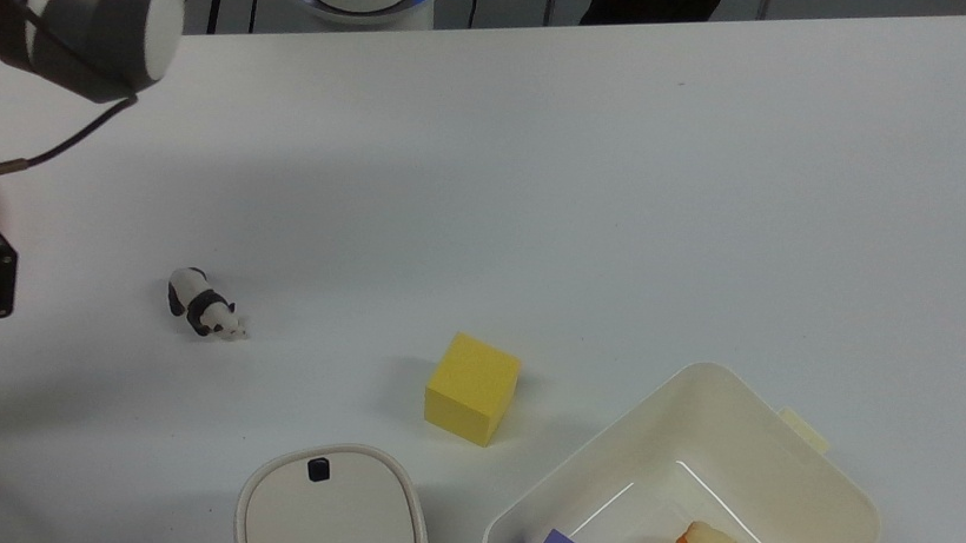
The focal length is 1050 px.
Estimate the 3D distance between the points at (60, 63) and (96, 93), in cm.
3.4
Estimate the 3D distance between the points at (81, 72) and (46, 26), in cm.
2.9
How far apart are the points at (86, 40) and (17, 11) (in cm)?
4.0
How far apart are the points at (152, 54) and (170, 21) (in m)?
0.021
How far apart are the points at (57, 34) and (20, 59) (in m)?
0.040
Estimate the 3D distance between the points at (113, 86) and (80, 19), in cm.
4.3
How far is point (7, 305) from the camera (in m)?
0.734
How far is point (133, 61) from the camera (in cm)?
58.9
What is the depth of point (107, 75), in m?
0.591
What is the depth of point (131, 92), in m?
0.616
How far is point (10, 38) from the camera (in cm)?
58.1
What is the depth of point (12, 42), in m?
0.584
